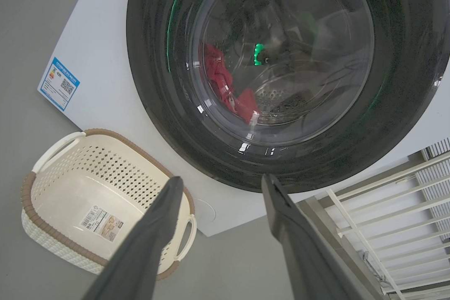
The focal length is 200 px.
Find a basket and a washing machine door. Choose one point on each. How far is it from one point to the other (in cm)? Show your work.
Basket: pixel (99, 166), depth ≈ 44.8 cm
Washing machine door: pixel (403, 108), depth ≈ 29.3 cm
Difference in the image plane ≈ 55.3 cm
Depth difference = 44.8 − 29.3 = 15.5 cm
Straight-line distance = √(difference in the image plane² + depth difference²) = √(55.3² + 15.5²) = 57.4 cm
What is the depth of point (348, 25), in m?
0.30
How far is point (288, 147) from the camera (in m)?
0.39
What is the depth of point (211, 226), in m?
0.58
